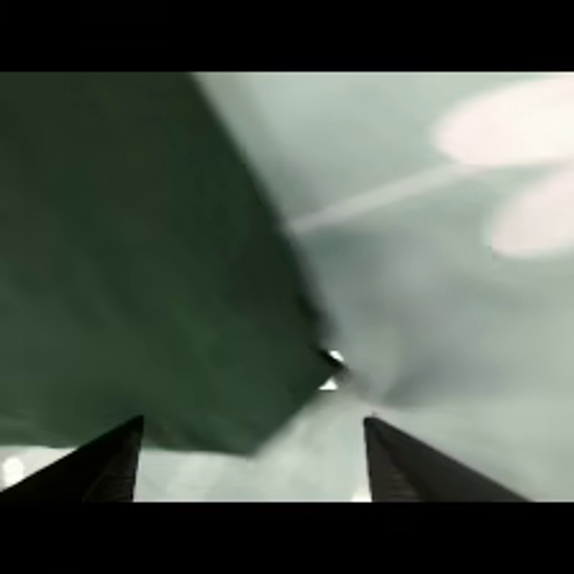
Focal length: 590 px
**Question:** Need depth of the spot at pixel 498,231 from the camera. Reply in plain English.
**Answer:** Maybe 13cm.

**Question:** Depth reading at the spot at pixel 375,485? Reply in plain English.
**Answer:** Somewhere near 19cm.

**Question:** Judging from the image, how far is the spot at pixel 498,231 from the spot at pixel 418,372? Reply in plain English.
**Answer:** ~5cm

**Question:** Tell me which of the spot at pixel 403,221 and the spot at pixel 418,372 is more distant from the lens. Reply in plain English.
**Answer:** I think the spot at pixel 418,372.

**Question:** Report the depth value at the spot at pixel 413,262. Reply in plain English.
**Answer:** Estimated at 15cm.

**Question:** Between the spot at pixel 413,262 and the spot at pixel 485,178, what's the distance? Reply in plain English.
**Answer:** Around 3cm, point to point.

**Question:** Can you tell how far the spot at pixel 485,178 is from the camera? Reply in plain English.
**Answer:** Roughly 13cm from the viewpoint.

